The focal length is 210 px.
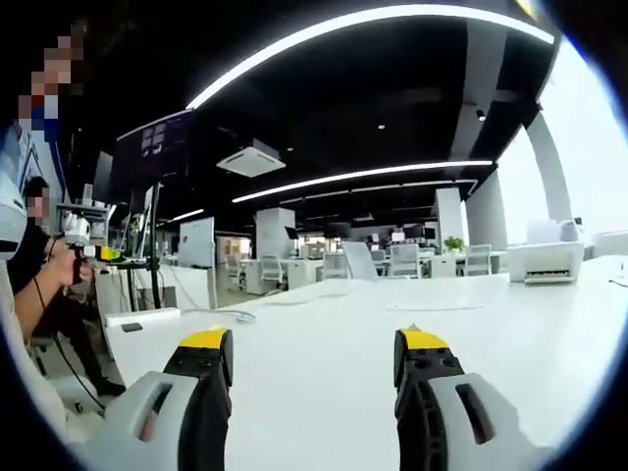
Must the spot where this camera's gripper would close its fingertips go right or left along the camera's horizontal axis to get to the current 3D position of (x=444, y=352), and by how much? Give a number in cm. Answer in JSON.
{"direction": "right", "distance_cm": 4.8}

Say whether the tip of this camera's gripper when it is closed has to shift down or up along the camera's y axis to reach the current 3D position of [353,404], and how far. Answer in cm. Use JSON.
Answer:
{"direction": "down", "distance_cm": 12.4}

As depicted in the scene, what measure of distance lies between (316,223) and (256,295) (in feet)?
7.79

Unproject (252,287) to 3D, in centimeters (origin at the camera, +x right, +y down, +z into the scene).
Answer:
(-133.0, 106.2, 433.4)

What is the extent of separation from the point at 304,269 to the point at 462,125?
3.78 meters

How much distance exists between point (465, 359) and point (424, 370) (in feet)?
0.86

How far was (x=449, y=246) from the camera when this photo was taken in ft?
10.13

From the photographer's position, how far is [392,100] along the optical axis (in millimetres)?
2089

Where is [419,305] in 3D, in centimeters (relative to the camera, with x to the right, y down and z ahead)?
(31.8, 20.0, 53.7)

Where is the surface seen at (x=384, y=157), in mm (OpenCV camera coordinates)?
(1390, -1593, 3665)

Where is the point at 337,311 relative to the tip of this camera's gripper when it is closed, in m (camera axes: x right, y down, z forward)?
(0.058, 0.155, 0.441)

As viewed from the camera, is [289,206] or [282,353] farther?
[289,206]

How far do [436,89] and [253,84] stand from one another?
2200 millimetres

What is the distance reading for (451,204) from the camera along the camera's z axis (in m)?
4.71

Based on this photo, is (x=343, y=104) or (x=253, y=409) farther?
(x=343, y=104)

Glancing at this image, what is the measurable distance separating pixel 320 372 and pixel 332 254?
141.23 inches

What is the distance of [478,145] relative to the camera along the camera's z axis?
106.33 inches

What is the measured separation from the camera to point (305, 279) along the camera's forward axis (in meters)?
3.78

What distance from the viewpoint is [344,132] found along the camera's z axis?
293.5 cm

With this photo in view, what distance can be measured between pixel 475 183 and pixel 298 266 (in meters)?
5.05

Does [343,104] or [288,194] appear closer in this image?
[343,104]

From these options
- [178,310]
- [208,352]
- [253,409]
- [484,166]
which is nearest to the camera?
[208,352]

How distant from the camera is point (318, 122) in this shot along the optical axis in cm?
265.8

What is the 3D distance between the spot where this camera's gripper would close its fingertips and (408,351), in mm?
60

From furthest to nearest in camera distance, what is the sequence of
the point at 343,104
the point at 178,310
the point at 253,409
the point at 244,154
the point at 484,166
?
the point at 484,166
the point at 244,154
the point at 343,104
the point at 178,310
the point at 253,409

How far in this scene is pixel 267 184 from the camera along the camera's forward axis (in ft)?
15.25

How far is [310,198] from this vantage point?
513.6cm
